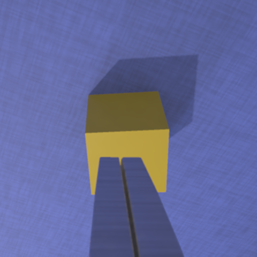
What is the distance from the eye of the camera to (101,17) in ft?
0.619

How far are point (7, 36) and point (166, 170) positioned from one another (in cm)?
11.6

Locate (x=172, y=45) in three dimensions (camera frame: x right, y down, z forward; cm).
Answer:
(2.4, -4.6, 20.0)

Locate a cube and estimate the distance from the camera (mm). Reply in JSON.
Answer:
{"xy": [128, 132], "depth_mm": 179}

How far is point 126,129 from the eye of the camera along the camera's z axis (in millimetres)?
180

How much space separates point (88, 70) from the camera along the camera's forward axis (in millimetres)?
204

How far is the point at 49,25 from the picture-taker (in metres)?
0.189

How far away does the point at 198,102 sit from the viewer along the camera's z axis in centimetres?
22.1

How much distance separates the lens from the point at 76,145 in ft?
0.765

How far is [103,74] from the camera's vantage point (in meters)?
0.206

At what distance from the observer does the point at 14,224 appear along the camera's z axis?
272 mm

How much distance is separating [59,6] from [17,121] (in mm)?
79

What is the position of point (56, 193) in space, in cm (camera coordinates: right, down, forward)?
(-5.3, 4.9, 25.6)
